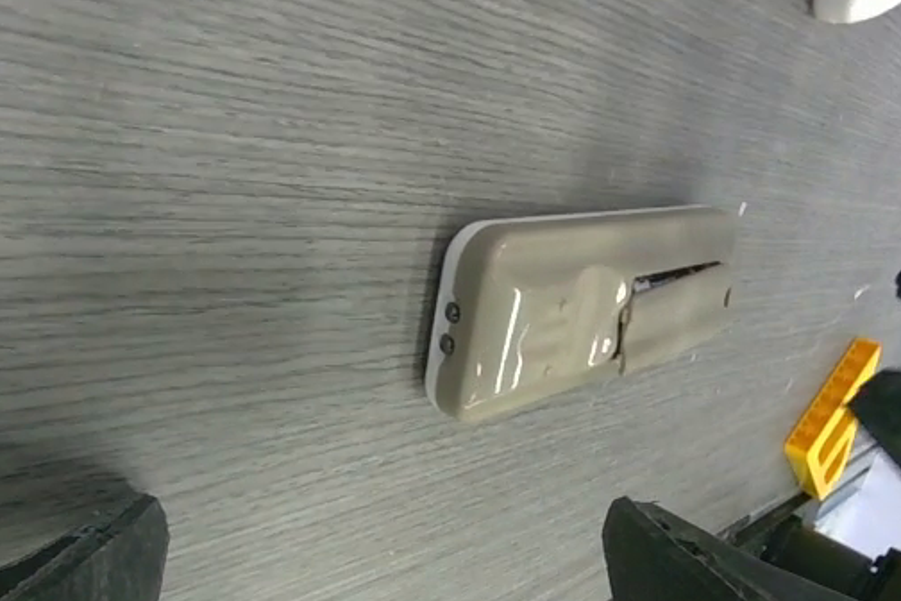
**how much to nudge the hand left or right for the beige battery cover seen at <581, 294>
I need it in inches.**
Seen from the wrist camera, the beige battery cover seen at <581, 294> is offset from the fingertips by 1.8 inches to the right.

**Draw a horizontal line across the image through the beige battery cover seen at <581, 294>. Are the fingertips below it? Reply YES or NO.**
YES.

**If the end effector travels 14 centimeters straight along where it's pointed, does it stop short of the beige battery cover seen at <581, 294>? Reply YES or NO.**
NO

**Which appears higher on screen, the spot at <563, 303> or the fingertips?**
In the photo, the spot at <563, 303> appears higher than the fingertips.

